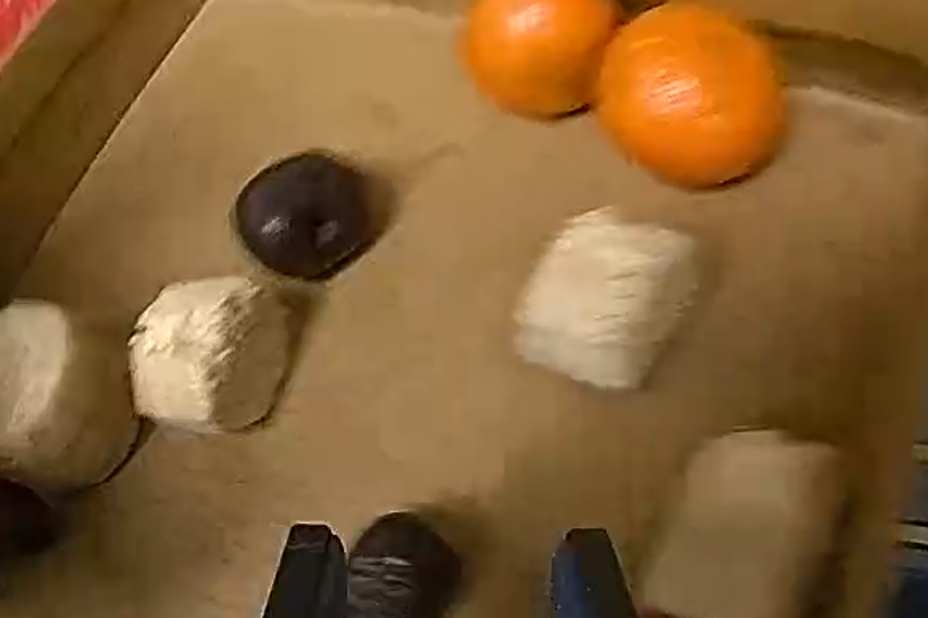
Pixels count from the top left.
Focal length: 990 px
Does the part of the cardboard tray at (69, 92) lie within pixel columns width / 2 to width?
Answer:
No
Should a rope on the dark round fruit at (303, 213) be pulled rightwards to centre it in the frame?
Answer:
Yes
